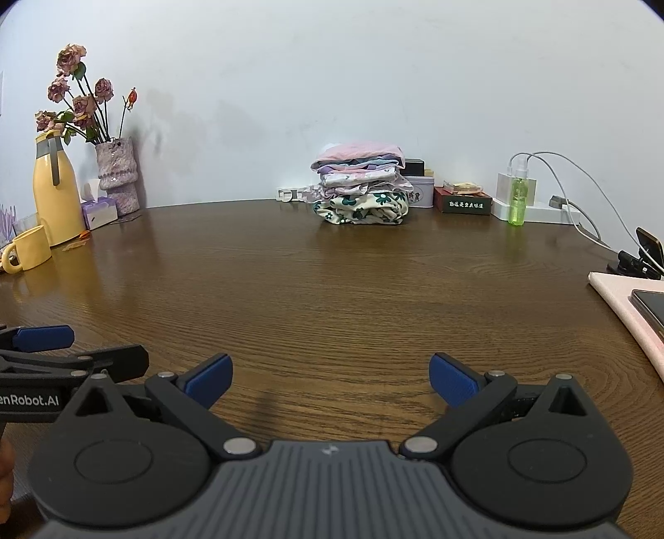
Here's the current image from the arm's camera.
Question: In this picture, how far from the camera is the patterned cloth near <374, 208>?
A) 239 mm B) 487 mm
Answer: B

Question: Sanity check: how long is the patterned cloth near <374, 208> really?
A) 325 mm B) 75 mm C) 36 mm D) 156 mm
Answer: D

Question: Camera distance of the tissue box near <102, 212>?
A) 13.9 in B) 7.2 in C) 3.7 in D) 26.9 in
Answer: D

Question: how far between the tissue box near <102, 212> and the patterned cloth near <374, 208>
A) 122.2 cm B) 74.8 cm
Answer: B

